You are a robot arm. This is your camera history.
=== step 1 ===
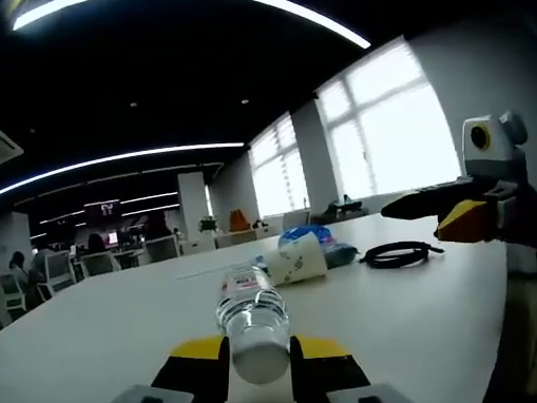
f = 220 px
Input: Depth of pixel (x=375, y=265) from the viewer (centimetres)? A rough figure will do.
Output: 34
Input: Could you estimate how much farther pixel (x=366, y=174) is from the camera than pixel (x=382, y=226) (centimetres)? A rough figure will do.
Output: 192
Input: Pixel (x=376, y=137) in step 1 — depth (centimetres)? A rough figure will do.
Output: 252
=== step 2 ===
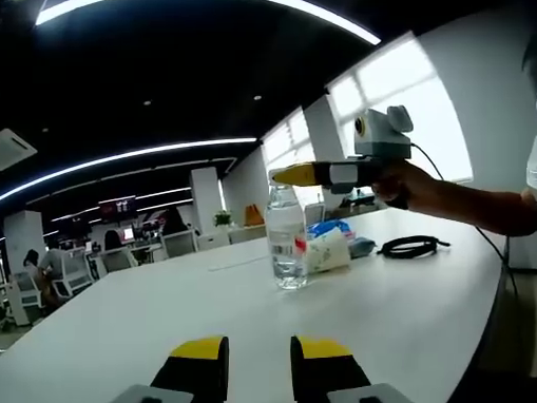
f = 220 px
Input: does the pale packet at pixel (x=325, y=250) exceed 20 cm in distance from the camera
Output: yes
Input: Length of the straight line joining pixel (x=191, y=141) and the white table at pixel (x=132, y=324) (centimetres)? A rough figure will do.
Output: 427
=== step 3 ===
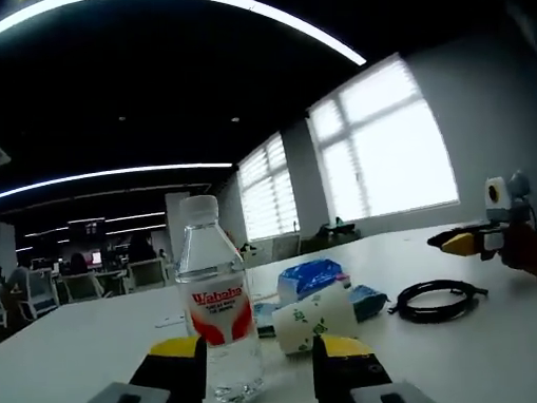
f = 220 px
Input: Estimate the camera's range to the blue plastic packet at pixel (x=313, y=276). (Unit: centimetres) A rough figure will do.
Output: 45
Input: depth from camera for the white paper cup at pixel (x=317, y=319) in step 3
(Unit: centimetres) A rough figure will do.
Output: 21
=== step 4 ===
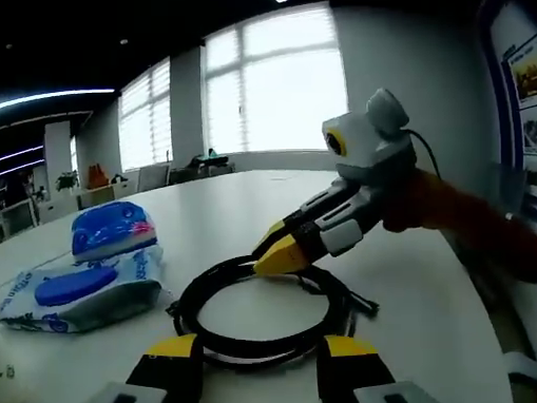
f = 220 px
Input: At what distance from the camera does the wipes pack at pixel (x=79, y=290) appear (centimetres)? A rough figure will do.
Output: 13
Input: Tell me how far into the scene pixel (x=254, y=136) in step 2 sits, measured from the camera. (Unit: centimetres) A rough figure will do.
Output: 496
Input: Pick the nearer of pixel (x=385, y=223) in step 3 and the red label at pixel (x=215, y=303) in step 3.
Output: red label at pixel (x=215, y=303) in step 3
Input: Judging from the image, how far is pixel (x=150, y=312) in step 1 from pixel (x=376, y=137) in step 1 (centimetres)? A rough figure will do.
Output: 289
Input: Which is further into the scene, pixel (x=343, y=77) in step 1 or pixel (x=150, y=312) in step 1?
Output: pixel (x=343, y=77) in step 1
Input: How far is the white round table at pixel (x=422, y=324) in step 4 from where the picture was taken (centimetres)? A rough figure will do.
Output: 13
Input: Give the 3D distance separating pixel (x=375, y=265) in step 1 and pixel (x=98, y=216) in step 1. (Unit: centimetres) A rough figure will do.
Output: 376
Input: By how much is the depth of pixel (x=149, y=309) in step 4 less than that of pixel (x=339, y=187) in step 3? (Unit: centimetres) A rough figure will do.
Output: 282
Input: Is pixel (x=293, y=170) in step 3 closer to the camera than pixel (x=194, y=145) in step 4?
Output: no
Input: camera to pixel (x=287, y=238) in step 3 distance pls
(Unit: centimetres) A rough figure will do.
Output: 292
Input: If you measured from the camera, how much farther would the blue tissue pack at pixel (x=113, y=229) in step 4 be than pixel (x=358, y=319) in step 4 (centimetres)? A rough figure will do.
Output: 14
